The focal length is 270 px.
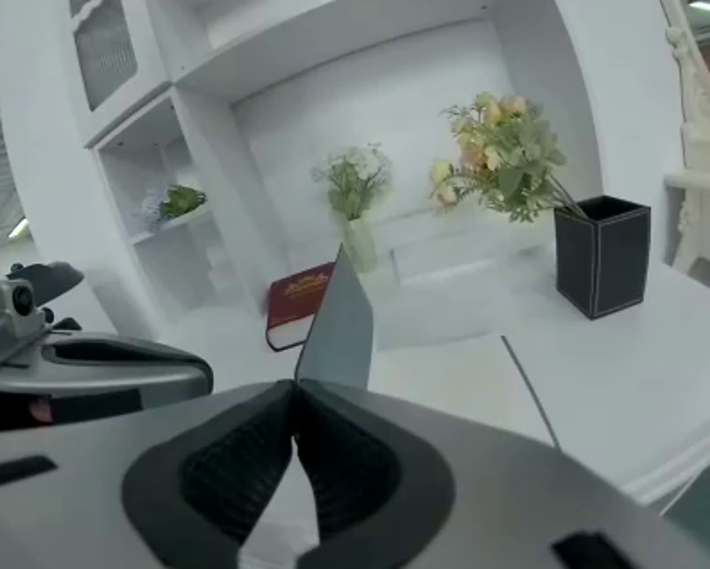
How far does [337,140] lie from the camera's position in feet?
1.927

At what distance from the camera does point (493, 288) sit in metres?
0.413

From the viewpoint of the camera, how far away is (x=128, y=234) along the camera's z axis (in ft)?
1.572

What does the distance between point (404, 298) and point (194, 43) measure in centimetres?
70.5

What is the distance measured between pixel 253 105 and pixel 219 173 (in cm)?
24.0

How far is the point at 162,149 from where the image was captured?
582 millimetres

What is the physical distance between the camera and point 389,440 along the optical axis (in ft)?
0.237

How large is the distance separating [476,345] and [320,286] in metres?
0.283

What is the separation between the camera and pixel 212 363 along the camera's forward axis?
423 millimetres

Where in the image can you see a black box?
(603,255)

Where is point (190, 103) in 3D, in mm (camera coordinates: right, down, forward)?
(-304, -350, 393)

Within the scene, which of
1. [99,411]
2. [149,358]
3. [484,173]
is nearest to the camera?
[99,411]

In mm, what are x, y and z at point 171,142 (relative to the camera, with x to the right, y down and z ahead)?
(-486, -385, 568)

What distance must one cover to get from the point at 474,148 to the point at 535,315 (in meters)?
0.222

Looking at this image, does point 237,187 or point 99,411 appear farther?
point 237,187

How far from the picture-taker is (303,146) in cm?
59.6

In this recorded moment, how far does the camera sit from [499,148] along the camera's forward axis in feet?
1.005

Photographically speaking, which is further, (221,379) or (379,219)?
(379,219)
